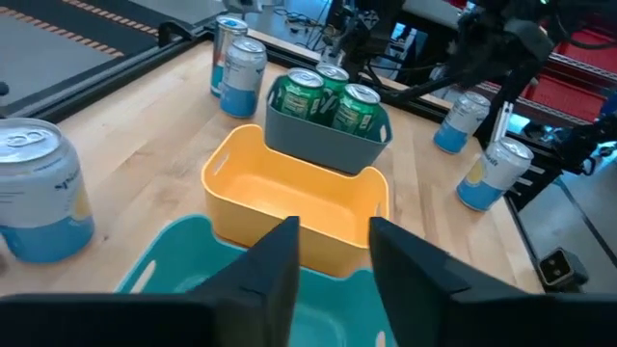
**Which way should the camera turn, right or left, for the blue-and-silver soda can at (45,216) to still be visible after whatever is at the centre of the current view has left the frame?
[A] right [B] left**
B

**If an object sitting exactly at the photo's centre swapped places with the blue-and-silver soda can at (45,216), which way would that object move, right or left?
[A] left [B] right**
A

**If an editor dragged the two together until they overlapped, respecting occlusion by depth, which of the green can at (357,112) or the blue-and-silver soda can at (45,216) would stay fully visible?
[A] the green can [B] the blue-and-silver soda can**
B

